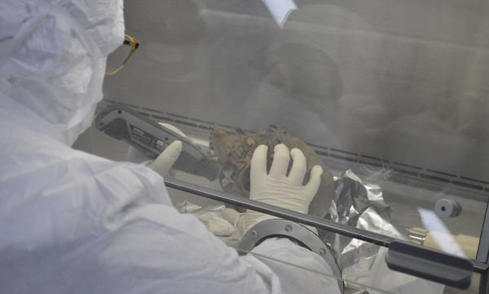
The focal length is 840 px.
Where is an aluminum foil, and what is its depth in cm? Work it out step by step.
Position in the image: (359, 216)
Opposite edges: (357, 280), (359, 177)
Size in pixels = √((359 - 357)² + (280 - 177)²) = 103 px
Physical size ≈ 13.9 cm
Depth = focal length × physical size / size in pixels = 840 × 13.9 / 103 = 113.4 cm
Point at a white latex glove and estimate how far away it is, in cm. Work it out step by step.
Position in the image: (277, 184)
Opposite edges: (231, 222), (305, 162)
Size in pixels = √((305 - 231)² + (222 - 162)²) = 95 px
Physical size ≈ 13.0 cm
Depth = focal length × physical size / size in pixels = 840 × 13.0 / 95 = 114.9 cm
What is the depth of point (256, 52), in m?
1.269
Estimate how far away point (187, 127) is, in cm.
126.3
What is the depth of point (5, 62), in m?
0.929
